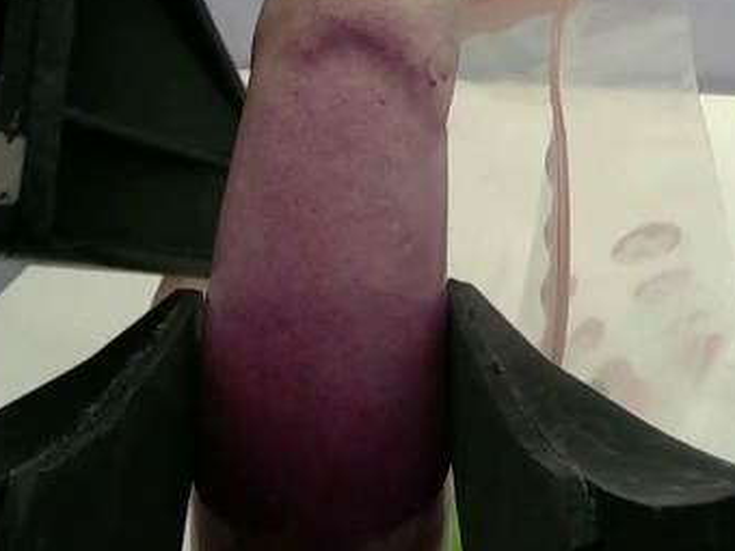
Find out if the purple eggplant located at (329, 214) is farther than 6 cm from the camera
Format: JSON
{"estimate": true}
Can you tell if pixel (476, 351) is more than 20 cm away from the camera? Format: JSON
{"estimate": false}
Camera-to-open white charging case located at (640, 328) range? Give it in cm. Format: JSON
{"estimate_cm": null}
